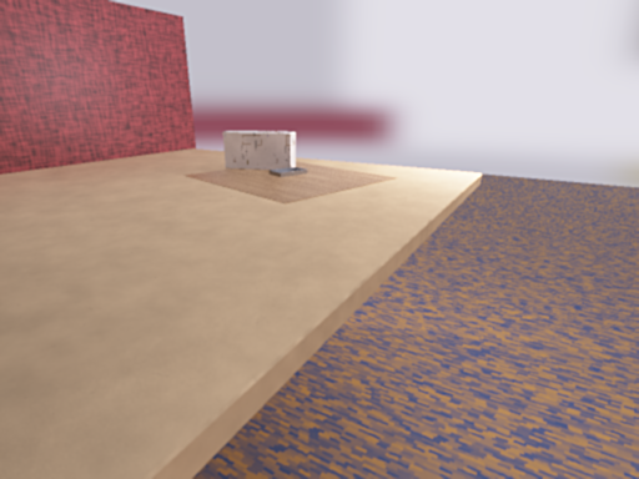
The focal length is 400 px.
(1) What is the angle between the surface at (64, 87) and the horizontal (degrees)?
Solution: 90
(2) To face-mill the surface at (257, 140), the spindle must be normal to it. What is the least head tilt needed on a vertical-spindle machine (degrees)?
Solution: 90
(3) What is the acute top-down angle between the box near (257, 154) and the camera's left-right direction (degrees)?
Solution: 12
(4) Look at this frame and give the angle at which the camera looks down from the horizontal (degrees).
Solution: 20
